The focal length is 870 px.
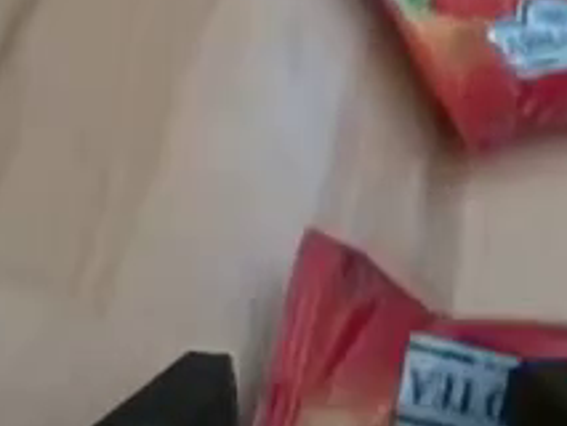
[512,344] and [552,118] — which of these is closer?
[512,344]

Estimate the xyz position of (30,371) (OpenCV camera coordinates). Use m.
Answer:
(-0.031, 0.020, 0.107)

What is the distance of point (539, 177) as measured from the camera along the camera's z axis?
14.3 cm

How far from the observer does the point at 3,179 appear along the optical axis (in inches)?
4.61

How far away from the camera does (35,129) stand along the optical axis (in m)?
0.12

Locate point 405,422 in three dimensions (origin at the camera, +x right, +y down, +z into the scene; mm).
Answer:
(16, 27, 110)

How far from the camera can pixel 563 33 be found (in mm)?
150

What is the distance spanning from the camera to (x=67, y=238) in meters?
0.12

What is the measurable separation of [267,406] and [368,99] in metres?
0.06

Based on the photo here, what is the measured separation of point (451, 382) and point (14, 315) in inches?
2.25

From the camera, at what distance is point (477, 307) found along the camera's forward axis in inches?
5.09

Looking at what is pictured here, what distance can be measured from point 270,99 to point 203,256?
2.9 centimetres

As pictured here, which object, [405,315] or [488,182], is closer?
[405,315]

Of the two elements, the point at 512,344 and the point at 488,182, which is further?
the point at 488,182

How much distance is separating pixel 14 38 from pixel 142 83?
0.02 m

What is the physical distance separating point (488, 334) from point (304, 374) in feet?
0.09

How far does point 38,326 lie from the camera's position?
0.361 ft

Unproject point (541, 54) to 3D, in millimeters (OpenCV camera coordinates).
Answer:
(44, -27, 146)

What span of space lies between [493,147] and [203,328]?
5.9 cm

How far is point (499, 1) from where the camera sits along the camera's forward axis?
15.0cm

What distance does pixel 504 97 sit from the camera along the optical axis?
141 mm
